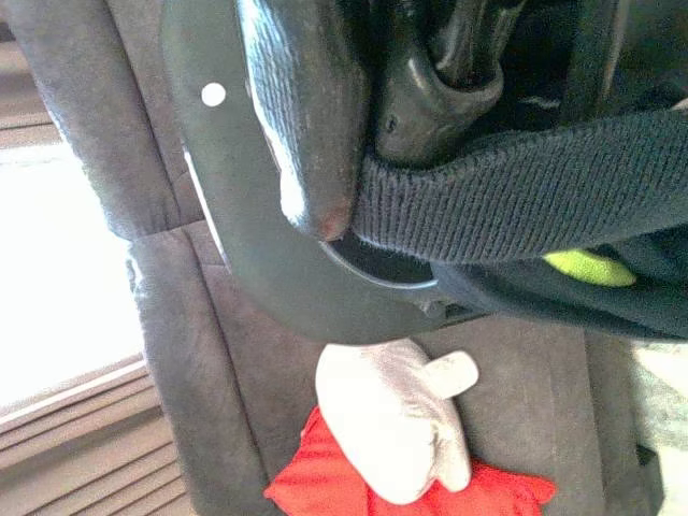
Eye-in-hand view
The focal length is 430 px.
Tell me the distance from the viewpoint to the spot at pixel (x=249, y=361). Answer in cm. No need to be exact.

93 centimeters

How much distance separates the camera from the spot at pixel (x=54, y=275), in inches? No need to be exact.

42 inches

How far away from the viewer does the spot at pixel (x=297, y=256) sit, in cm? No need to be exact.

39 centimeters

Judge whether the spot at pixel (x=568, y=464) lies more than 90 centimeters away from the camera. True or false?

false

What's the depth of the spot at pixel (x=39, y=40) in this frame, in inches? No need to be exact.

33 inches

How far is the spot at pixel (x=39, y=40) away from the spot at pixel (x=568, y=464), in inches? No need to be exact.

47 inches

